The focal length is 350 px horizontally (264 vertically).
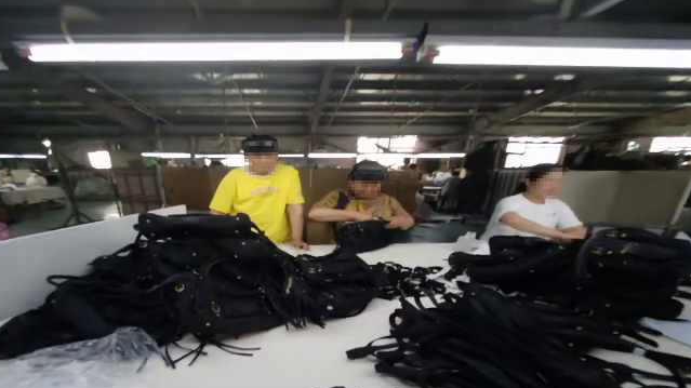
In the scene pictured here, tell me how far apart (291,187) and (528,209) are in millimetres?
1365

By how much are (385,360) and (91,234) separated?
104.0 centimetres

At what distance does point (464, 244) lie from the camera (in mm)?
1797

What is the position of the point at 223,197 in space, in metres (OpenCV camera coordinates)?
(-0.650, 0.020, 1.851)

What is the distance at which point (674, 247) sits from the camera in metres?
1.059

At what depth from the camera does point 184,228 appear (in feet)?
3.168

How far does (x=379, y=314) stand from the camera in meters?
0.953

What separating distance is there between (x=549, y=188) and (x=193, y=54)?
199.7 centimetres

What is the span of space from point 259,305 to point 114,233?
65.5 cm

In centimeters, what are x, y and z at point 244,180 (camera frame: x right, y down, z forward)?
(-51.5, -8.7, 180.8)

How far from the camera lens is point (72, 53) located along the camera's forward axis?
1123mm

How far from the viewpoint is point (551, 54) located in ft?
4.632

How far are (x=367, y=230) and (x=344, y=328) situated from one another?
859 millimetres

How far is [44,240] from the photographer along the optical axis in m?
0.921

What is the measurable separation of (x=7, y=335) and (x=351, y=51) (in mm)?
1402

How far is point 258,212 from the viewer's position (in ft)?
5.977

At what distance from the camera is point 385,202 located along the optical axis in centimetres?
194.7

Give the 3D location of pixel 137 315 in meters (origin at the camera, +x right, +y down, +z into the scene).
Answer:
(-0.507, 0.382, 0.730)
